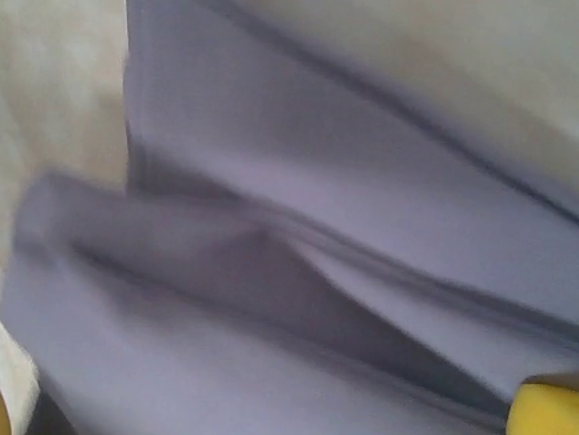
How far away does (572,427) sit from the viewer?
8.0 cm

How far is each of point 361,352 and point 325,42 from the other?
7.1 cm

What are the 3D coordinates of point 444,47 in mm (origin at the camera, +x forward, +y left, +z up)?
(102, -30, 33)

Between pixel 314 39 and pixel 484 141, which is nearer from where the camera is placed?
pixel 484 141

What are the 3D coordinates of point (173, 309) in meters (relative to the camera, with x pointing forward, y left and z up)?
(0.138, 0.031, -0.024)

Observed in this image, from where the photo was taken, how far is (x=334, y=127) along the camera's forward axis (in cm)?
11.6

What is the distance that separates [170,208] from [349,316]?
0.194ft

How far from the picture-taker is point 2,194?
10.60 inches

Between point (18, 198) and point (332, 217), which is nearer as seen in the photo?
point (332, 217)

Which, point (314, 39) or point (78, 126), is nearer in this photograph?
point (314, 39)

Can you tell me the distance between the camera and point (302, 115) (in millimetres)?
120

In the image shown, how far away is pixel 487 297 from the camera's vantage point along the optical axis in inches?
4.02

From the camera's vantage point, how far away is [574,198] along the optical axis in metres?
0.091

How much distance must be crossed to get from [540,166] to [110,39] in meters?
0.144

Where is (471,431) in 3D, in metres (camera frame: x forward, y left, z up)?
(0.106, -0.036, -0.042)

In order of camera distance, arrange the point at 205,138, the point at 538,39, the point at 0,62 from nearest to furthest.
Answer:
the point at 538,39 < the point at 205,138 < the point at 0,62

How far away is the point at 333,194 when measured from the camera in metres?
0.118

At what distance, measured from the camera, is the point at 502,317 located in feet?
0.330

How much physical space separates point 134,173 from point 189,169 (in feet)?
0.093

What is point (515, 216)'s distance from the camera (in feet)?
0.316

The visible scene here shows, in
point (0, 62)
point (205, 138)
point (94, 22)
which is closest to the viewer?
point (205, 138)

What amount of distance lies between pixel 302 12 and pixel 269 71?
0.015 m

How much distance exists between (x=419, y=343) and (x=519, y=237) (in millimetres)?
31
